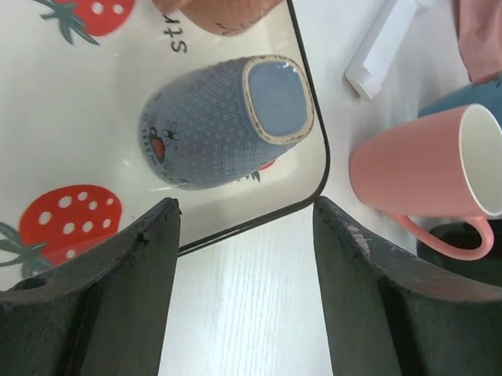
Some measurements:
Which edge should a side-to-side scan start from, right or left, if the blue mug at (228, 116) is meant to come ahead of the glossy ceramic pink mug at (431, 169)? left
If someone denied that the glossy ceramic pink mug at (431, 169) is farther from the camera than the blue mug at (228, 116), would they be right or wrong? wrong
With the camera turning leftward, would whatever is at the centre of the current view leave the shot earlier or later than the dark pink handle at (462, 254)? later
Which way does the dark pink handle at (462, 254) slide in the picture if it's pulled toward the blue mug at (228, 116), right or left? left
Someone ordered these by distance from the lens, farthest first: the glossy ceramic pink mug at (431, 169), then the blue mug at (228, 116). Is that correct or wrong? correct
